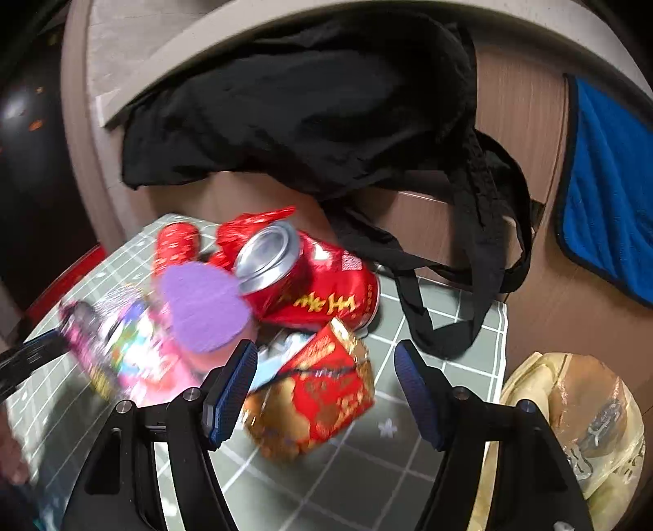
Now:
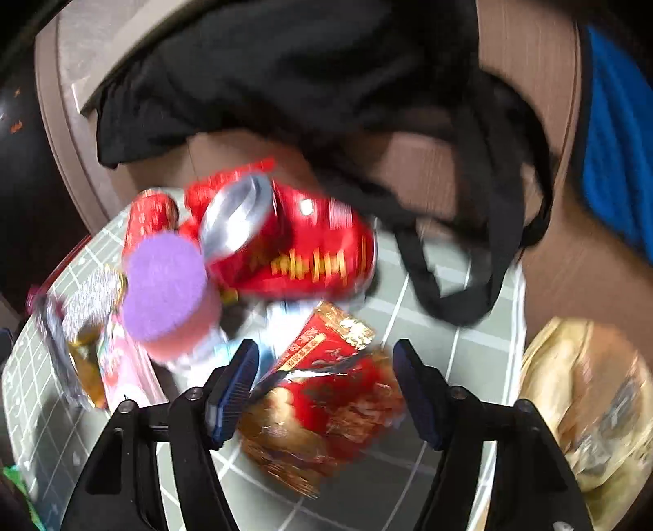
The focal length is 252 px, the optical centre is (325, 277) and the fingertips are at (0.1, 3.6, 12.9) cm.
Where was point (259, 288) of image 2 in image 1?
[283, 319]
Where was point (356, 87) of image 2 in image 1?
[368, 149]
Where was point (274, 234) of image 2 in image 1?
[298, 276]
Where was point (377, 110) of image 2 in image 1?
[386, 170]
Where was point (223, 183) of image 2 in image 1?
[251, 226]
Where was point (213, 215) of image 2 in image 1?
[248, 257]
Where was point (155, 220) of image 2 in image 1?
[185, 248]
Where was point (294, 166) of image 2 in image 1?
[310, 212]
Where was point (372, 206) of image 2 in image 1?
[378, 254]
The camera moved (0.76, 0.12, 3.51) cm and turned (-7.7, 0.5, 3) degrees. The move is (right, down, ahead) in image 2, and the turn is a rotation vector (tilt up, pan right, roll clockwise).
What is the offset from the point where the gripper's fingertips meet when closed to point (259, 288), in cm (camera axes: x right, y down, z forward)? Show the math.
In image 1: (283, 319)
Lens distortion: small
Corrected for the turn = (283, 319) rotated by (7.7, -0.5, -3) degrees = (283, 287)
Parallax in x = 283 - 259 = 24 px
Pixels from centre = 283 - 325 = -42 px
Depth = (focal length · move right - pixels from centre · move ahead) / parallax = (252 · 0.76 - (-42) · 3.51) / 24 = (191.52 - (-147.42)) / 24 = 338.94 / 24 = 14.1 cm
Right of the camera = (x - centre x) · depth / focal length = (259 - 325) · 14.1 / 252 = -3.7 cm
Down from the camera = (y - centre y) · depth / focal length = (288 - 277) · 14.1 / 252 = 0.6 cm
Offset = (right, down, depth) - fingertips = (-3.7, 0.6, 14.1) - (0.1, 3.6, 12.9) = (-3.8, -3.0, 1.2) cm
Would the fingertips close on that exact spot? no
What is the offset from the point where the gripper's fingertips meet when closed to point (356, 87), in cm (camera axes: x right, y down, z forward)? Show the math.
In image 1: (368, 149)
Lens distortion: too large to triangulate
Depth ≈ 14.4 cm
Right of the camera ≈ 2.3 cm
Down from the camera ≈ -13.8 cm
Offset = (right, down, depth) - fingertips = (2.3, -13.8, 14.4) - (0.1, 3.6, 12.9) = (2.2, -17.4, 1.5) cm
Would the fingertips close on that exact spot? no
